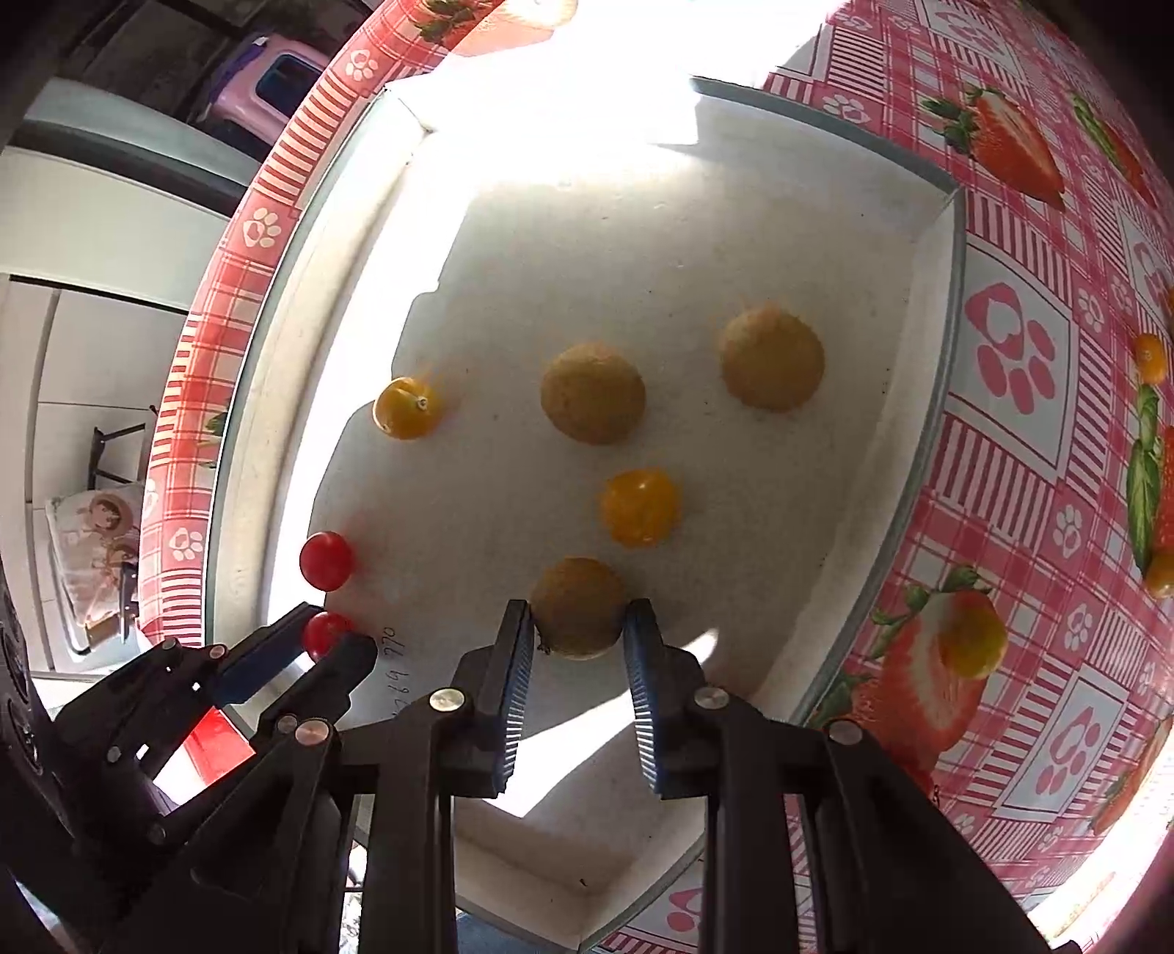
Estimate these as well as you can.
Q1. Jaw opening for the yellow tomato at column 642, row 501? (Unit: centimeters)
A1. 2.0 centimeters

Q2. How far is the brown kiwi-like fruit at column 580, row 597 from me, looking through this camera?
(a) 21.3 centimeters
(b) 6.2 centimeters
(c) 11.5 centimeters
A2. c

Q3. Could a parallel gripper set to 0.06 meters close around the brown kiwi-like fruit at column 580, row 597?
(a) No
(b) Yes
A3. b

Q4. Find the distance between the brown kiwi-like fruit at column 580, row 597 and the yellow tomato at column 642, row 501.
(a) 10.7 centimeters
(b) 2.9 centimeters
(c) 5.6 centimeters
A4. b

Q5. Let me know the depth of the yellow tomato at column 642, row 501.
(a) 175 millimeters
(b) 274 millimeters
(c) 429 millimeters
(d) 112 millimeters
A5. d

